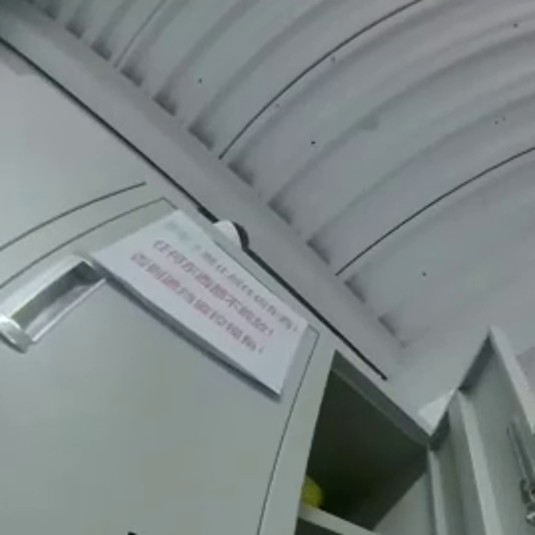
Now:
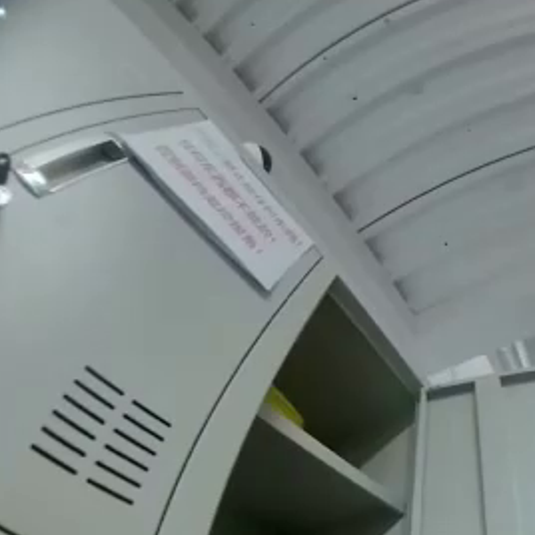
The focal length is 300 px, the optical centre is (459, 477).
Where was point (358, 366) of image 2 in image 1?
[366, 429]
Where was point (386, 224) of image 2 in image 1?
[363, 263]
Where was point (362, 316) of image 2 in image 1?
[367, 386]
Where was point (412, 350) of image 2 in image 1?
[405, 388]
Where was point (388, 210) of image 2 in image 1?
[362, 249]
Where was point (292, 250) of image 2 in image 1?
[290, 338]
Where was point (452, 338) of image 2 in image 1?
[443, 366]
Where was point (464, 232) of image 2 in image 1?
[440, 260]
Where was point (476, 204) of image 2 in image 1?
[448, 231]
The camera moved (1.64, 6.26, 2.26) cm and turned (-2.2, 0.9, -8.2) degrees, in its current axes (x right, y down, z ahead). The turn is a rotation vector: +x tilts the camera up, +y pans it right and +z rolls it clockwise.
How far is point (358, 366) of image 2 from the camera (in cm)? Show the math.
Same point in image 1: (366, 429)
Lens distortion: too large to triangulate
Estimated depth ≈ 48.6 cm
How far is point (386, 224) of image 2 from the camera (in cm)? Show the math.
Same point in image 1: (363, 263)
Lens distortion: too large to triangulate
Estimated depth ≈ 108.6 cm
